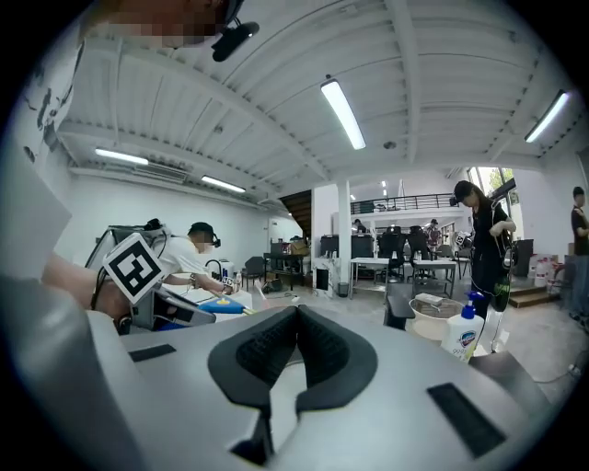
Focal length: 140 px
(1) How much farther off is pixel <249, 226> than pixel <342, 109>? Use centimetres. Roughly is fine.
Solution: 428 cm.
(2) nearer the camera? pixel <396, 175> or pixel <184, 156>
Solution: Pixel <184, 156>.
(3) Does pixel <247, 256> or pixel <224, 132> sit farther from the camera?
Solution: Pixel <247, 256>.
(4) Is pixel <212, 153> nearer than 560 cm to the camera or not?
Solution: Yes.
